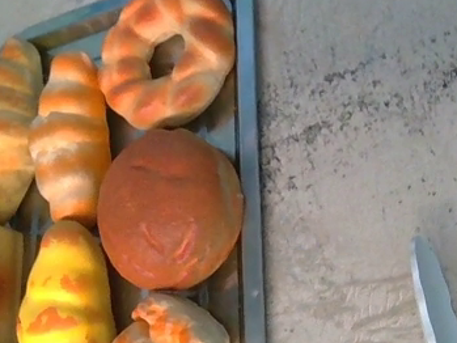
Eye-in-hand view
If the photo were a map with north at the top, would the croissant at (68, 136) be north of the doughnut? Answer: no
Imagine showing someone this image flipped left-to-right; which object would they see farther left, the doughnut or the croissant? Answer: the doughnut
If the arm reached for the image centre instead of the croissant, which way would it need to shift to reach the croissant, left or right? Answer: left
